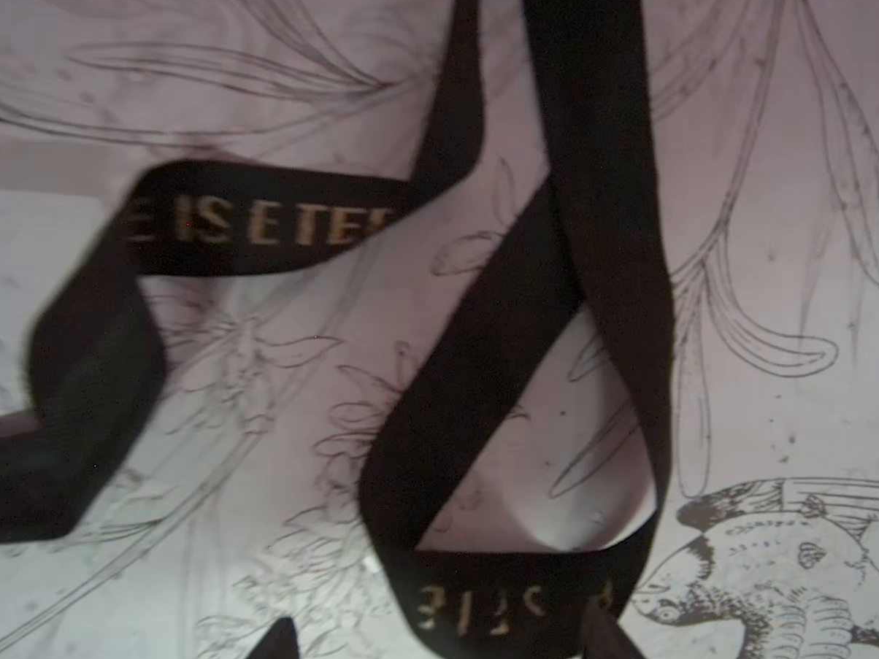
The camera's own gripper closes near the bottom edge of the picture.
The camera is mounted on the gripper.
**If I want the fingers aimed exactly at the ribbon at (596,164), how do I shift them without going forward?
(a) left 0.04 m / up 0.07 m (b) right 0.04 m / up 0.07 m (c) left 0.04 m / down 0.07 m (d) right 0.04 m / down 0.07 m**
(b)

**What is the depth gap between the gripper fingertips and the ribbon at (596,164), along the approach direction only?
(a) 0.03 m (b) 0.06 m (c) 0.02 m (d) 0.01 m**
(b)

